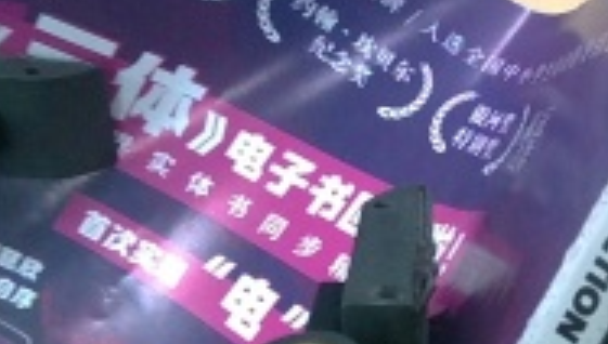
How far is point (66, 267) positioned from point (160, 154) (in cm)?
2.9

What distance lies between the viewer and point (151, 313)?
5.75 inches

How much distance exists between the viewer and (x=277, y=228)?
146 millimetres

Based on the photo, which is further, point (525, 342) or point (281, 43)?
point (281, 43)

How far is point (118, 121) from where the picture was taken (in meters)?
0.155

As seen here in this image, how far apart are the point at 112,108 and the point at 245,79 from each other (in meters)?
0.028

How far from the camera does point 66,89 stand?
0.466 feet

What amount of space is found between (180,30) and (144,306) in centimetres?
5.6

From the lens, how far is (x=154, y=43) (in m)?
0.153

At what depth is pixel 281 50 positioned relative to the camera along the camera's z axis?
5.99 inches

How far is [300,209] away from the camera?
146 millimetres

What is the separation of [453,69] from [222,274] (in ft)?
0.210

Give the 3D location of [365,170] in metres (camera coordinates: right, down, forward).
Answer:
(0.013, 0.000, 0.147)

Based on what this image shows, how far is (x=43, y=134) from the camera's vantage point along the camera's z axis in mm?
145

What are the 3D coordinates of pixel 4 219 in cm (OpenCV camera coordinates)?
(-5.9, 1.0, 15.6)

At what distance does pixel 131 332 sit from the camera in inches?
5.74

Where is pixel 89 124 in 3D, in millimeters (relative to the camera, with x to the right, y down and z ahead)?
(-40, -9, 147)

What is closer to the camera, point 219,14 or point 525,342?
point 525,342

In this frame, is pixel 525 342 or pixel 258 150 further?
pixel 258 150

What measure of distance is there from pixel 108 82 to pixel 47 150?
1.8cm
